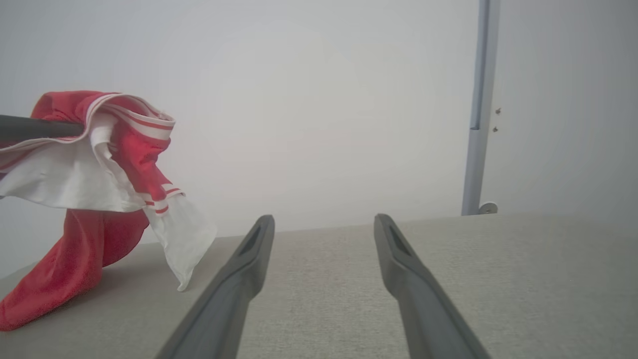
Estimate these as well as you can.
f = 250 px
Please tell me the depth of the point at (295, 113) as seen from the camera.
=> 0.508 m
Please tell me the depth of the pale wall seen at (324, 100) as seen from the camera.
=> 0.498 m
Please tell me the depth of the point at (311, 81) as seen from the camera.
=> 0.486 m
